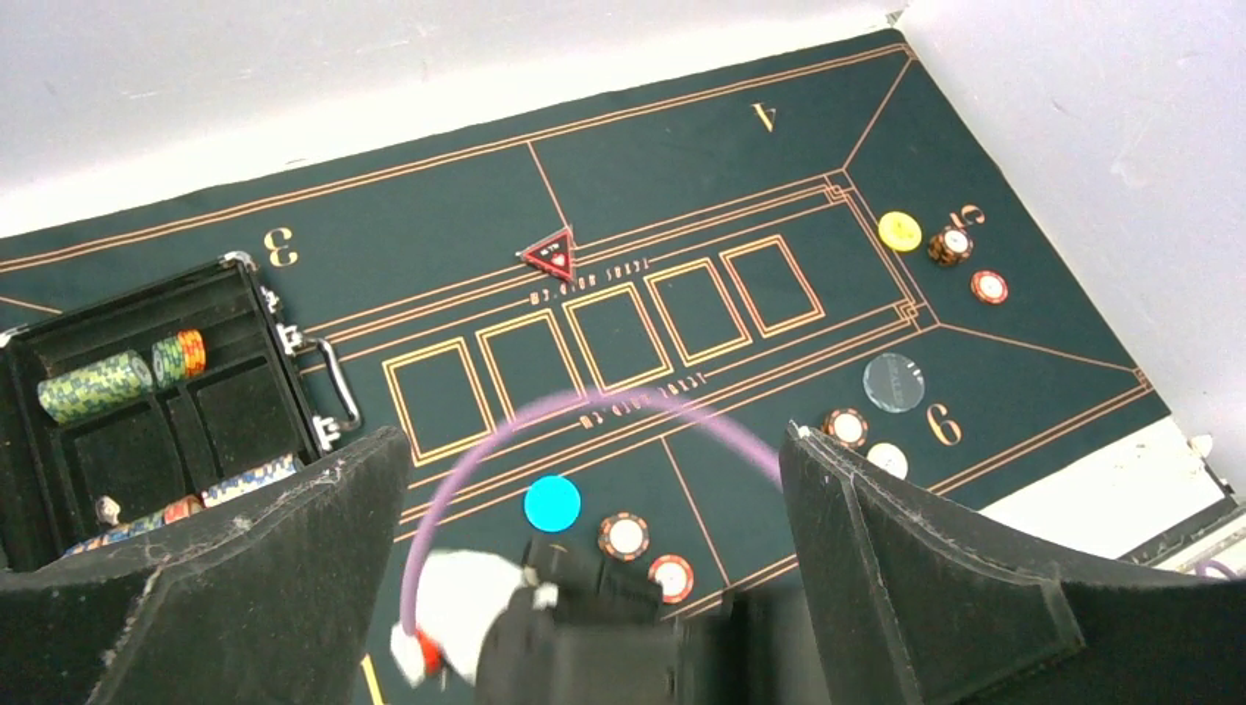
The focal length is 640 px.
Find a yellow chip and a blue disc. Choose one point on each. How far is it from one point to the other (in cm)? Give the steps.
Yellow chip: pixel (897, 226), depth ≈ 74.4 cm
Blue disc: pixel (551, 500), depth ≈ 57.5 cm
Gap across the image ≈ 47.7 cm
Depth gap = 74.4 − 57.5 = 16.9 cm
Total distance = √(gap across the image² + depth gap²) = √(47.7² + 16.9²) = 50.6 cm
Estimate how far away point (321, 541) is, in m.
0.103
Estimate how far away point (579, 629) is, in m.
0.234
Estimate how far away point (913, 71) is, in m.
0.849
